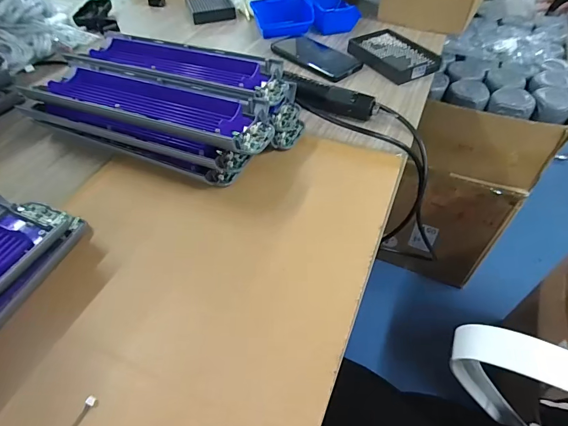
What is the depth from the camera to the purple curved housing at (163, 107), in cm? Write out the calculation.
Opposite edges: (22, 87), (264, 148)
True span across the line of sight: about 27.3 cm
Span in the image = sqrt((264 - 22)^2 + (148 - 87)^2) = 250 px
Focal length: about 350 px
Distance from the camera = focal length * true span / span in the image = 350 * 27.3 / 250 = 38.2 cm
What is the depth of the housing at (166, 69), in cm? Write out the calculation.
Opposite edges: (64, 54), (296, 92)
True span across the line of sight: about 29.6 cm
Span in the image = sqrt((296 - 64)^2 + (92 - 54)^2) = 235 px
Distance from the camera = focal length * true span / span in the image = 350 * 29.6 / 235 = 44.1 cm
